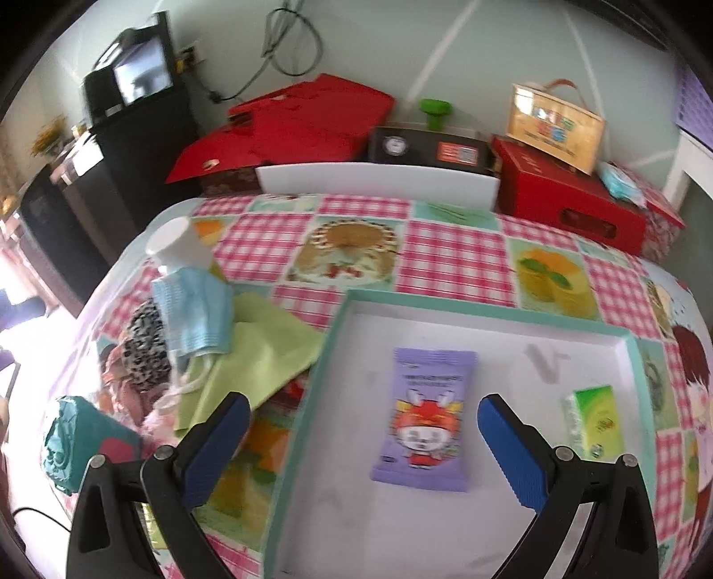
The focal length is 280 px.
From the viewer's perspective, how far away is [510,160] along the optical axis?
15.06 inches

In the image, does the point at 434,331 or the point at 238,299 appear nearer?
the point at 434,331

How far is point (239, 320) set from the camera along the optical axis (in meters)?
0.237

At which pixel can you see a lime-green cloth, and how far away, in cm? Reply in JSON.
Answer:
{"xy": [263, 352], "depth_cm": 19.2}

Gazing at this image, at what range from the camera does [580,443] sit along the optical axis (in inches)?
5.48

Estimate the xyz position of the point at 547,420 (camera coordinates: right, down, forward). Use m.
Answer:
(0.146, 0.084, 0.168)

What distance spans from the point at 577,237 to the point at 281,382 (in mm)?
424

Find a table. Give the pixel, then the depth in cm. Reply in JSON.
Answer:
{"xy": [455, 254], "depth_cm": 28.6}

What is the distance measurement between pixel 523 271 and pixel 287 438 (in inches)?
11.25

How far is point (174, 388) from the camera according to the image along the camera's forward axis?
164 millimetres

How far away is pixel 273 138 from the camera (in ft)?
1.253

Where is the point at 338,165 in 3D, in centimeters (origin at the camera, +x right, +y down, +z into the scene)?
(-3.6, -23.4, 38.8)

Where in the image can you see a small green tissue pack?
[595,421]

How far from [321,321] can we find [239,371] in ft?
0.302

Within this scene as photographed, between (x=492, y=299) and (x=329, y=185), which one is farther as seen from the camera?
(x=329, y=185)

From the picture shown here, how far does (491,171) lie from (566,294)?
0.229 meters

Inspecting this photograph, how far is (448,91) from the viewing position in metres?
0.458

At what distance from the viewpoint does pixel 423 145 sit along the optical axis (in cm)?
34.3

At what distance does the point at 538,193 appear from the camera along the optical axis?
0.354 m

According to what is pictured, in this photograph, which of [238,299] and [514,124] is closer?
[238,299]
